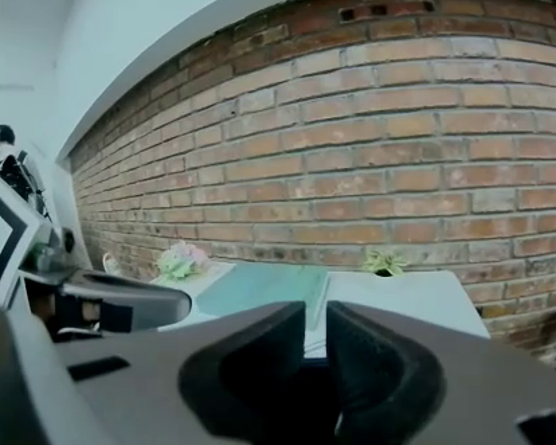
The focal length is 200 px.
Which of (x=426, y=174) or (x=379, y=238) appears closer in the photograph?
(x=426, y=174)

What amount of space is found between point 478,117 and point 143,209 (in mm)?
1173

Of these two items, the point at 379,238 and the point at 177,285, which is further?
the point at 177,285

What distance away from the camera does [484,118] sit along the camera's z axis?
25.3 centimetres

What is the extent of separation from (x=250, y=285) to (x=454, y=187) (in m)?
0.49

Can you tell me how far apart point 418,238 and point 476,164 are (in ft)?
0.68

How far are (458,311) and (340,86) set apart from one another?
0.51 meters

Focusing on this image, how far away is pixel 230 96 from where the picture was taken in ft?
1.67

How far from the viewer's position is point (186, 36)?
1.390ft

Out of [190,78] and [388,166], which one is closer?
[388,166]

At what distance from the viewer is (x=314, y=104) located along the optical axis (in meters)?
0.41

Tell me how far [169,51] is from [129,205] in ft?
2.31

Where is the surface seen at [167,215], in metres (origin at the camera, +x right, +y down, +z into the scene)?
(-0.429, -0.020, 0.760)

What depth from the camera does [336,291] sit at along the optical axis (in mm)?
416

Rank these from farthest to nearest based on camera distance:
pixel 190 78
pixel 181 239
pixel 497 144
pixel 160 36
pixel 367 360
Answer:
pixel 181 239 → pixel 190 78 → pixel 160 36 → pixel 497 144 → pixel 367 360

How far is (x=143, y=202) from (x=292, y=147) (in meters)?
0.73

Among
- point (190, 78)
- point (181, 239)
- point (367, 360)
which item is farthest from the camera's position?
point (181, 239)

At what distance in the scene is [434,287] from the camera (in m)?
0.33

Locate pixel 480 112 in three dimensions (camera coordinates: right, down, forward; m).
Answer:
(0.410, -0.223, 0.253)

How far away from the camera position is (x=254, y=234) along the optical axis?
0.58m

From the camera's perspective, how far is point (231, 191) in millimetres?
583

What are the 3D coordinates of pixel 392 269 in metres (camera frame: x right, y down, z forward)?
(0.214, 0.094, 0.343)

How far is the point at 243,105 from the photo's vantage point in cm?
49.6
